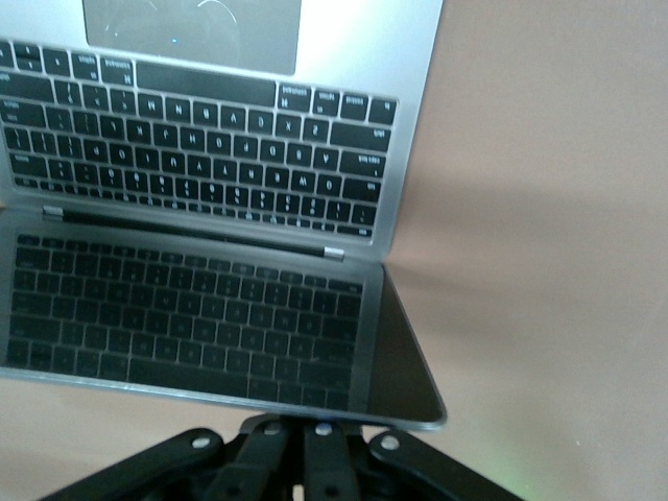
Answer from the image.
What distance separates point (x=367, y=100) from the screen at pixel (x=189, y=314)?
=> Roughly 17.7 centimeters.
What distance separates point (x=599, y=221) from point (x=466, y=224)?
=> Roughly 10.1 centimeters.
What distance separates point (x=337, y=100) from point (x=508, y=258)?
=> Roughly 18.0 centimeters.
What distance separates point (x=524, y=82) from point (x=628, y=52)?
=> Roughly 6.5 centimeters.
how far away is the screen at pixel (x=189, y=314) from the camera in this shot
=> Roughly 19.2 centimeters.
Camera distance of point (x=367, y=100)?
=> Roughly 26.9 centimeters.
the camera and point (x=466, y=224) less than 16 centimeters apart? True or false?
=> False.
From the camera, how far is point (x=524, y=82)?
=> Roughly 26.7 centimeters.
